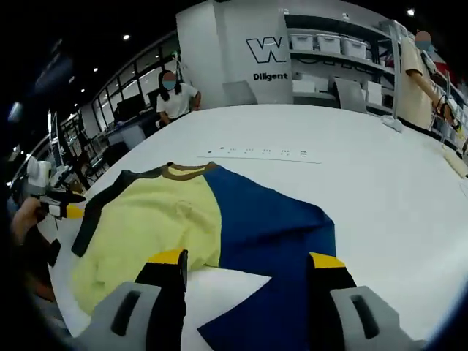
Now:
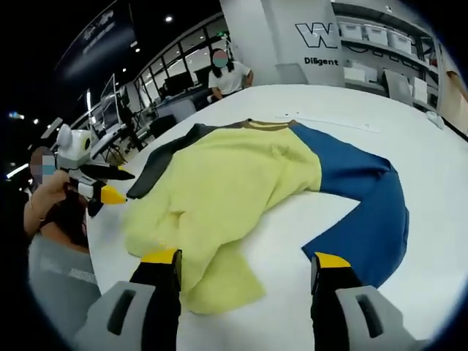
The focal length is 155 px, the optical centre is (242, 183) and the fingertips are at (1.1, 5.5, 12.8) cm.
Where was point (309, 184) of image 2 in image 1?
[206, 259]
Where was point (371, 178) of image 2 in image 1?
[292, 242]
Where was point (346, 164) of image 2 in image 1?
[258, 226]
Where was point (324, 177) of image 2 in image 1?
[224, 248]
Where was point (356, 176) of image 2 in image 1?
[269, 243]
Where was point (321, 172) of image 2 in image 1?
[220, 242]
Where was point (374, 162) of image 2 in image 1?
[298, 217]
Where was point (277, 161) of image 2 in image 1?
[180, 226]
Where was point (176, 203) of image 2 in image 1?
[102, 270]
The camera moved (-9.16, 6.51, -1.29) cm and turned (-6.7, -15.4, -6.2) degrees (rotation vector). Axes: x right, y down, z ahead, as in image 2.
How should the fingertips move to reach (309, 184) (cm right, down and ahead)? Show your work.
Match in image 1: (206, 259)
Lens distortion: too large to triangulate
Estimated depth: about 18.5 cm
Right of the camera: about 8.6 cm
Down from the camera: about 0.2 cm
From the fingertips = (right, down, depth) - fingertips = (8.6, 0.2, 18.5) - (1.1, 5.5, 12.8) = (7.5, -5.3, 5.7) cm
Would closing now pinch that exact spot? no
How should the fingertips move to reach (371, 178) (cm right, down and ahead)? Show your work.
Match in image 1: (292, 242)
Lens distortion: too large to triangulate
Estimated depth: about 16.2 cm
Right of the camera: about 18.3 cm
Down from the camera: about -0.6 cm
From the fingertips = (right, down, depth) - fingertips = (18.3, -0.6, 16.2) - (1.1, 5.5, 12.8) = (17.2, -6.1, 3.4) cm
Would closing now pinch that exact spot? no
